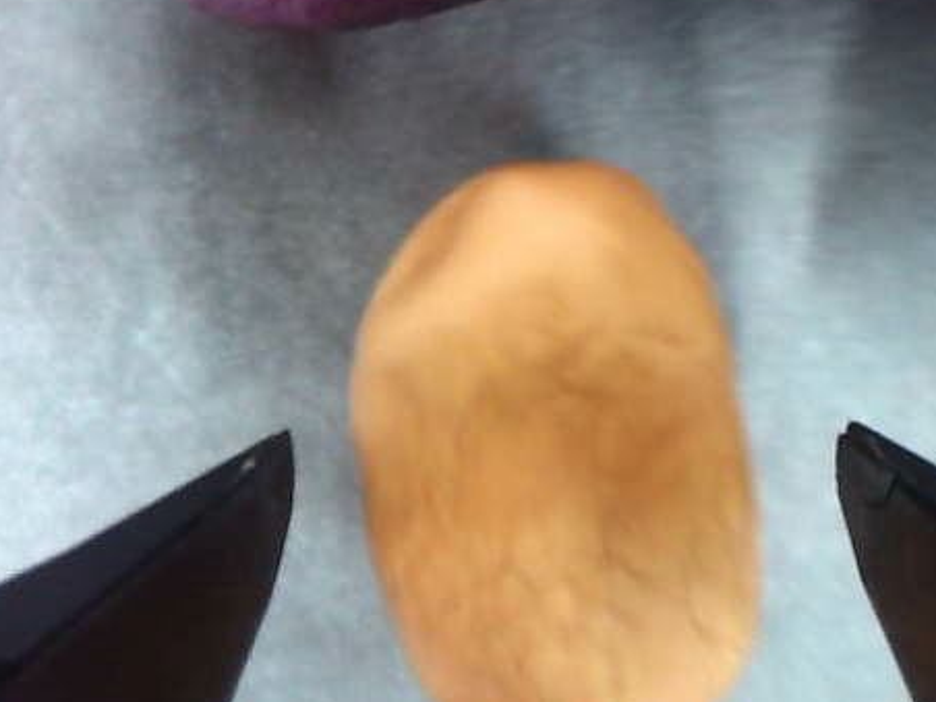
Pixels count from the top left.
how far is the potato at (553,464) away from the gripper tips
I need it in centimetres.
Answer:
approx. 1.4 centimetres
